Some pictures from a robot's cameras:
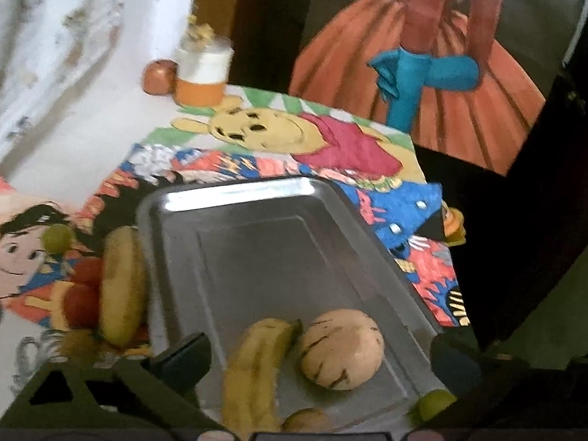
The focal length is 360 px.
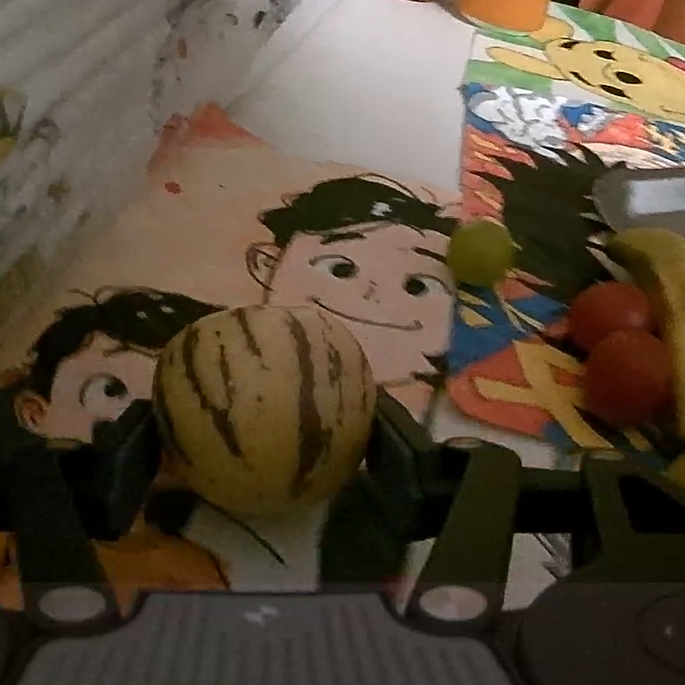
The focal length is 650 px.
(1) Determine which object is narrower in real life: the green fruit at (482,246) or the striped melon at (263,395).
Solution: the green fruit
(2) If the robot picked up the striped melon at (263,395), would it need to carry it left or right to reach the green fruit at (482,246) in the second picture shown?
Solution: right
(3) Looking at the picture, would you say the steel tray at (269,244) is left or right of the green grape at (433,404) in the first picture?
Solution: left
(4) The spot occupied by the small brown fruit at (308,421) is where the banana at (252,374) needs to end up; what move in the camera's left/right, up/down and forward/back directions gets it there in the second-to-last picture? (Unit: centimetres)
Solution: 3.1 cm to the right; 2.6 cm down; 0.5 cm back
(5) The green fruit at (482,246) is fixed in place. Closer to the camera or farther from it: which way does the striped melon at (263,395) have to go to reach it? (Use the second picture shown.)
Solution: farther
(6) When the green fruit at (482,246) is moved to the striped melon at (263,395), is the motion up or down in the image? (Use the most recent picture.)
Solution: down
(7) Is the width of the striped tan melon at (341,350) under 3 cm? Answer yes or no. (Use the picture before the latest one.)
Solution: no
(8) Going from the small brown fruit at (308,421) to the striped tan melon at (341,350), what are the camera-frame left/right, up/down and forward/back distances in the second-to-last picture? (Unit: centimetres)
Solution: 1.9 cm to the right; 3.7 cm up; 2.0 cm forward
